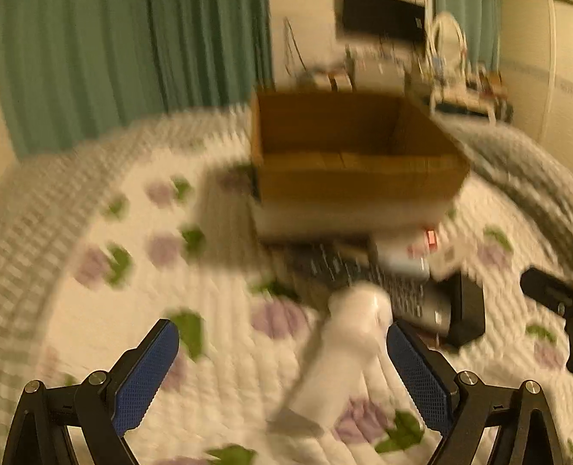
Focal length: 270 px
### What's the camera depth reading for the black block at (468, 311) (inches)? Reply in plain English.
Approximately 7.1 inches.

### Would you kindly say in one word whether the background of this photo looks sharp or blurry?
Blurry

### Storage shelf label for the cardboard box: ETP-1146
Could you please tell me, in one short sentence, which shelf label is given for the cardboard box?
The shelf label for the cardboard box is ETP-1146.

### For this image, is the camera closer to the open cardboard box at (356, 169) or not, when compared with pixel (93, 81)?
yes

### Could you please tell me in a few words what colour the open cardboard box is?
Brown

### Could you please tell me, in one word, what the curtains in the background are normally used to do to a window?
Cover

